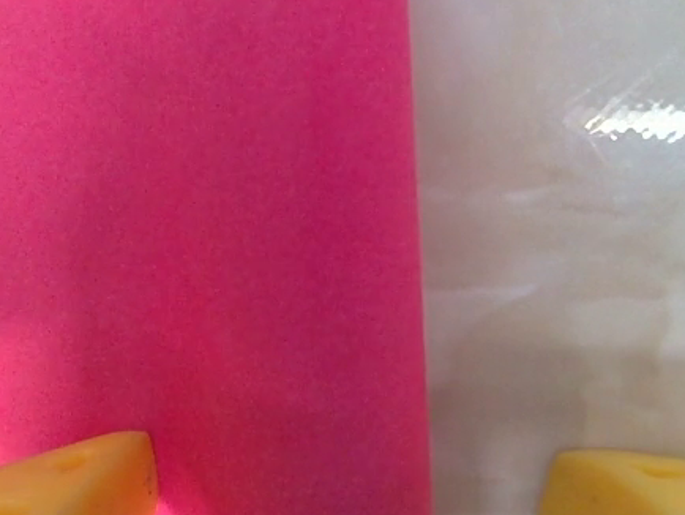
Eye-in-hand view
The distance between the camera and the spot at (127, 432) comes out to 8.8 cm.
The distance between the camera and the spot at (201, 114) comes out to 7.2 cm.
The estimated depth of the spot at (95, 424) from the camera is 8.9 cm.
